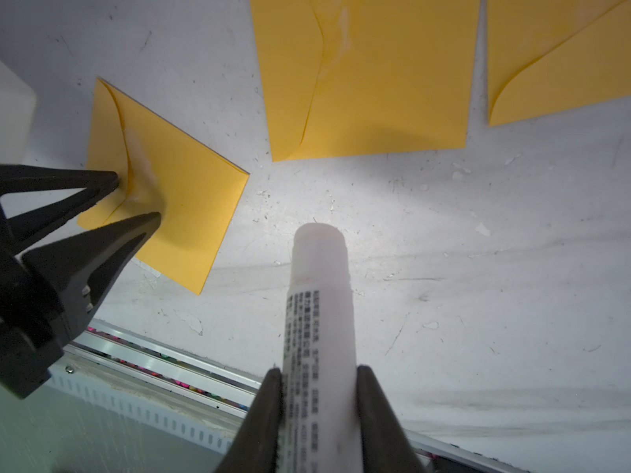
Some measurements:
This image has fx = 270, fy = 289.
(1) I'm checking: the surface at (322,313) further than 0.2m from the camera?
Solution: no
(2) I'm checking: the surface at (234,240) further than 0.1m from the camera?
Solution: yes
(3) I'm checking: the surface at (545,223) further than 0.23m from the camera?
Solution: no
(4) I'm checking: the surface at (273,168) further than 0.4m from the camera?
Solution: no
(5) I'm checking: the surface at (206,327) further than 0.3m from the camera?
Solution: no
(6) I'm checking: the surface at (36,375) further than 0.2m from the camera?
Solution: no
